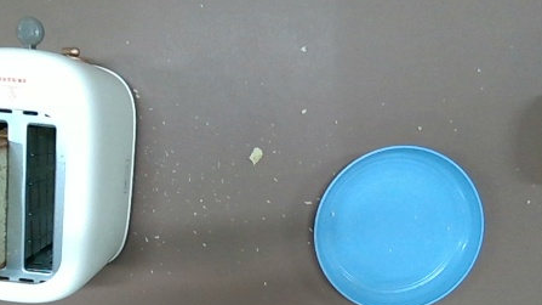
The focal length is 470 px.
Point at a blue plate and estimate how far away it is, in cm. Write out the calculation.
Position in the image: (398, 227)
Edges: (314, 229), (483, 229)
Size in the image = 483 - 314 = 169 px
Physical size ~ 19.7 cm
Depth = focal length * physical size / size in the image = 470 * 19.7 / 169 = 54.8 cm
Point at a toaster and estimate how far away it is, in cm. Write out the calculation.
Position in the image: (64, 111)
Edges: (40, 23), (40, 301)
Size in the image = 301 - 23 = 278 px
Physical size ~ 24.1 cm
Depth = focal length * physical size / size in the image = 470 * 24.1 / 278 = 40.7 cm
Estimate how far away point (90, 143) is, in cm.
39.8
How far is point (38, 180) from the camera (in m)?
0.422
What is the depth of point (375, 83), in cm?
53.8
